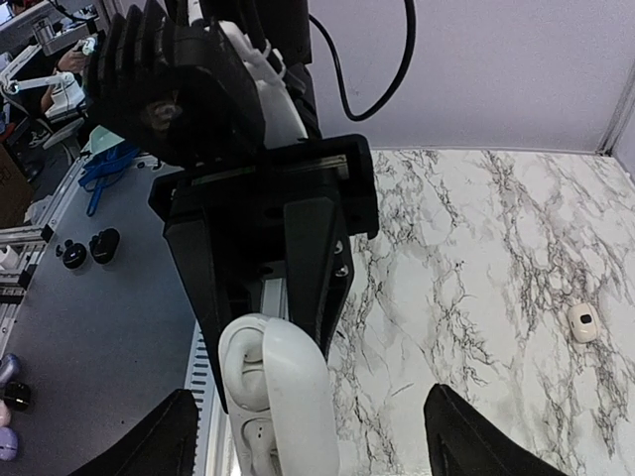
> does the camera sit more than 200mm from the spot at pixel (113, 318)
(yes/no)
Yes
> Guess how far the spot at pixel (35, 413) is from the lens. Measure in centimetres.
About 33.2cm
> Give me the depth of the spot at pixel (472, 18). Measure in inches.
About 17.3in
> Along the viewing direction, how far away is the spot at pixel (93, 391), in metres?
About 0.357m
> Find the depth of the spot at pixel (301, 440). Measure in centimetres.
About 8.0cm
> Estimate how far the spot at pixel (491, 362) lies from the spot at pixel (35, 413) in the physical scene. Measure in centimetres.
About 61.3cm
